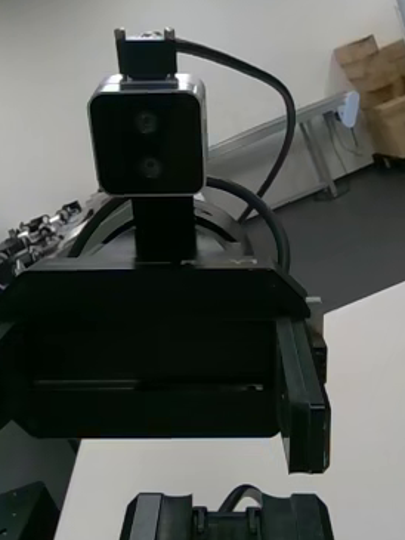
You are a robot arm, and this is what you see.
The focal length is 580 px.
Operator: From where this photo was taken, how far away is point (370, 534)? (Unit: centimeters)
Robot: around 60.1 cm
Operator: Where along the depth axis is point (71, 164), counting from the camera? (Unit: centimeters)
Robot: around 497.4 cm
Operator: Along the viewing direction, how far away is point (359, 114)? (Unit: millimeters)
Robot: around 5097 mm
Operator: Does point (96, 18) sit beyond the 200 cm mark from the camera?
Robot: yes
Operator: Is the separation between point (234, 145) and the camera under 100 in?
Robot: no
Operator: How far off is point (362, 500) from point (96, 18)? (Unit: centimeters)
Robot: around 483.1 cm
